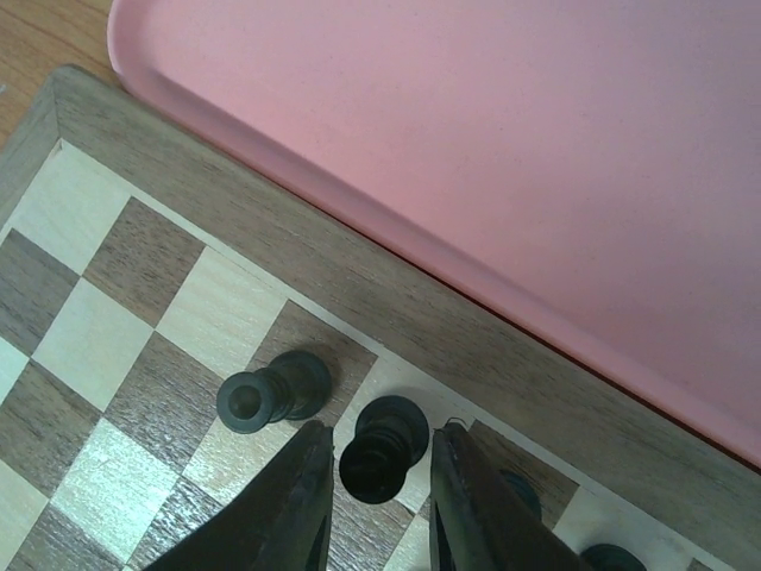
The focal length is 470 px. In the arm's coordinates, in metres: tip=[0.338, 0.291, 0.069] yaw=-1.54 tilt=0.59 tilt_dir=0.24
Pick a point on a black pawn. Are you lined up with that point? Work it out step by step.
Black pawn: at (389, 443)
Where the gripper would land: (386, 449)
Error right in the picture ≈ 0.001 m
Error up in the picture ≈ 0.003 m
Picture right, in the arm's axes = (cos(yaw), sin(yaw)) = (cos(-1.54), sin(-1.54)) = (0.031, -1.000)
Picture up, in the arm's axes = (-sin(yaw), cos(yaw)) = (1.000, 0.031)
Move = error right × picture right + error up × picture up = 0.001 × (0.031, -1.000) + 0.003 × (1.000, 0.031) = (0.003, -0.001) m
Goal = tip + move = (0.338, 0.291) + (0.003, -0.001) = (0.341, 0.290) m
Distance to move = √(0.003² + (-0.001)²) = 0.003 m
Lined up (within 0.02 m)? 0.003 < 0.02, so yes
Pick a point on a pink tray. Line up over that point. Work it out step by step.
Pink tray: at (555, 154)
Where the gripper would land: (386, 449)
Error right in the picture ≈ 0.048 m
Error up in the picture ≈ 0.083 m
Picture right, in the arm's axes = (cos(yaw), sin(yaw)) = (cos(-1.54), sin(-1.54)) = (0.031, -1.000)
Picture up, in the arm's axes = (-sin(yaw), cos(yaw)) = (1.000, 0.031)
Move = error right × picture right + error up × picture up = 0.048 × (0.031, -1.000) + 0.083 × (1.000, 0.031) = (0.084, -0.045) m
Goal = tip + move = (0.338, 0.291) + (0.084, -0.045) = (0.422, 0.246) m
Distance to move = √(0.084² + (-0.045)²) = 0.095 m
Lined up to begin with (within 0.02 m)? 0.095 ≥ 0.02, so no
